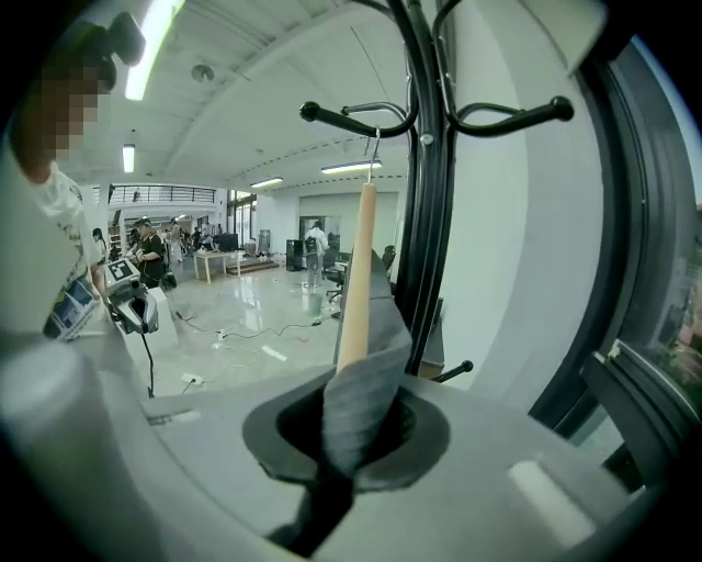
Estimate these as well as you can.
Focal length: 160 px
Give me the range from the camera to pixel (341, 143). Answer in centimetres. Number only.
233.1
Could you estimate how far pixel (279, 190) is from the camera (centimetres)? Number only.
468.5
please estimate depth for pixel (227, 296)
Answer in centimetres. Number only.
269.2
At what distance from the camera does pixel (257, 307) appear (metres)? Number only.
2.470
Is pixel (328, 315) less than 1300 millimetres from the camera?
no
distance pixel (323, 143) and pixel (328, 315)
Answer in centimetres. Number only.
296.2
